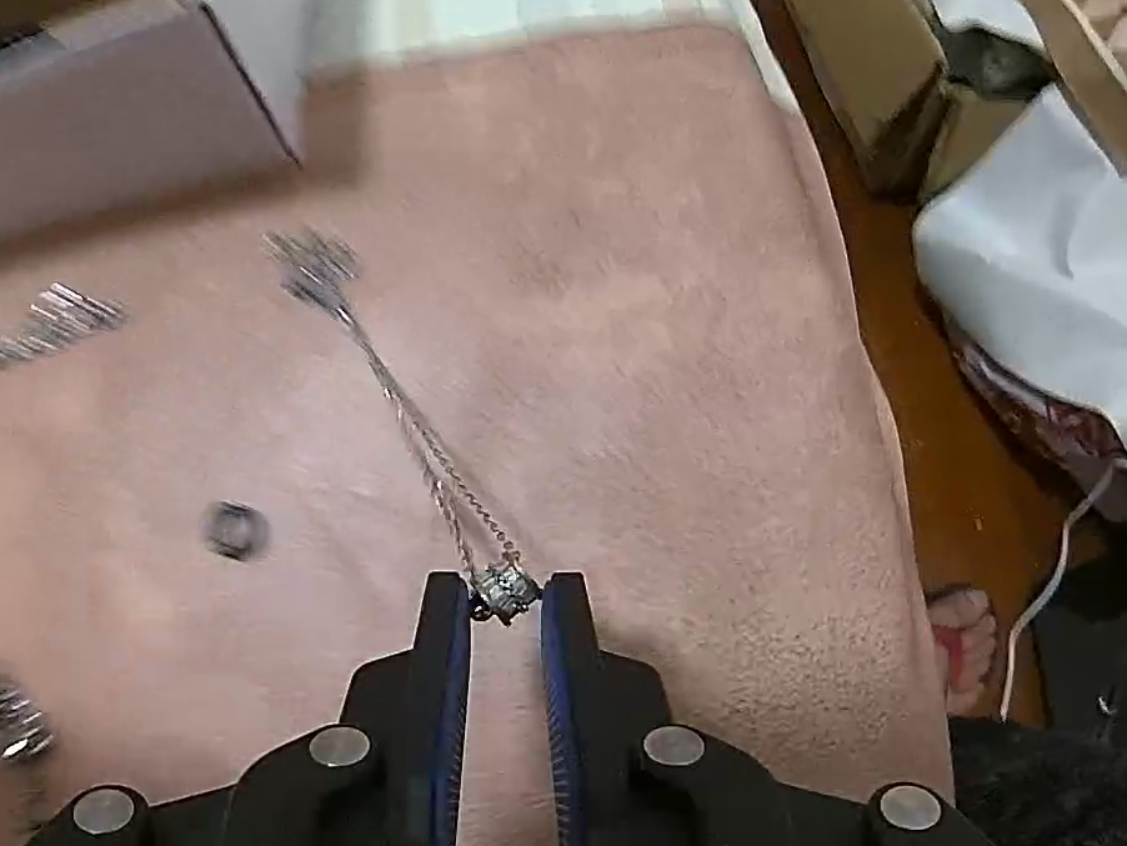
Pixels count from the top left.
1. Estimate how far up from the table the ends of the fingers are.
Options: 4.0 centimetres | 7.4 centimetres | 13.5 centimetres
4.0 centimetres
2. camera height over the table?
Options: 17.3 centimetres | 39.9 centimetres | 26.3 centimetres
17.3 centimetres
